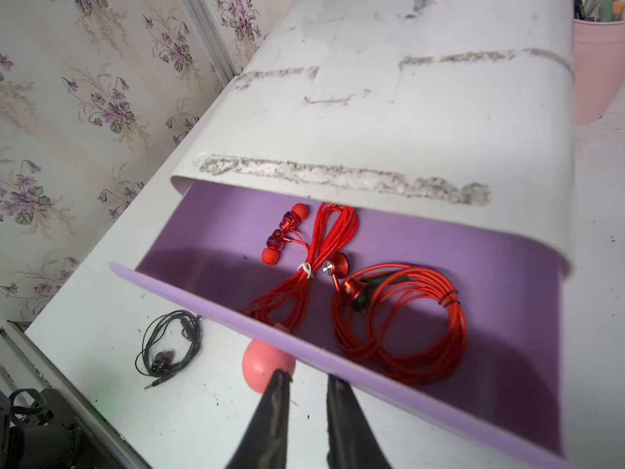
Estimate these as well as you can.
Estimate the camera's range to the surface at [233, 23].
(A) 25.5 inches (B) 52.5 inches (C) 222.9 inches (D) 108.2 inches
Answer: (A)
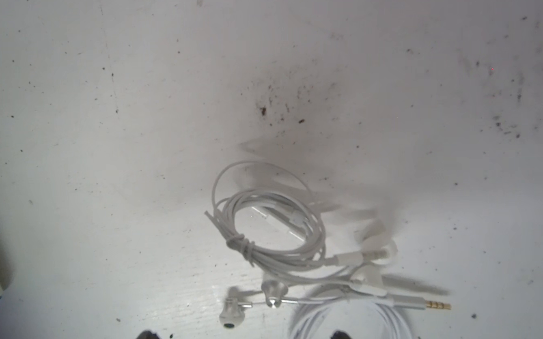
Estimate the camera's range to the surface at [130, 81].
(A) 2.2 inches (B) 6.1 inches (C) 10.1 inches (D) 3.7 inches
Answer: (B)
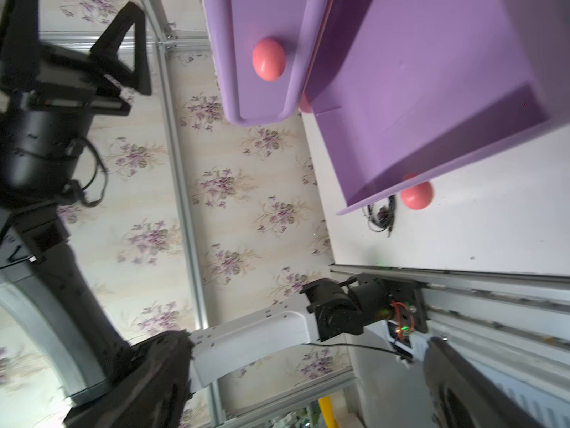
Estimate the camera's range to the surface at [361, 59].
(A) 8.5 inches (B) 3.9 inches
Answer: (A)
